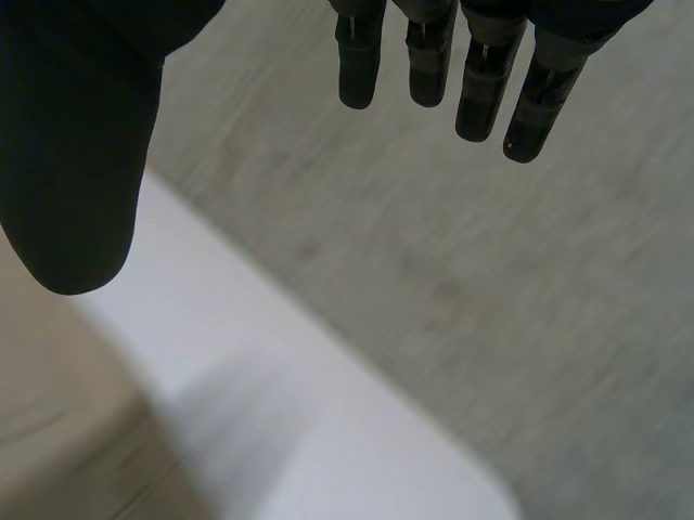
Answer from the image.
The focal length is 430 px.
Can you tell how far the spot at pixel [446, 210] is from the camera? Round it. Looks like 58 cm.
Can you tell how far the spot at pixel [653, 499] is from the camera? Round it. Looks like 56 cm.
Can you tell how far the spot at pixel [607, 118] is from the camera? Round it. Looks like 52 cm.
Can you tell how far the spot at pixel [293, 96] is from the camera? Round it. Looks like 60 cm.
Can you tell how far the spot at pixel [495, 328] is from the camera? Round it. Looks like 58 cm.
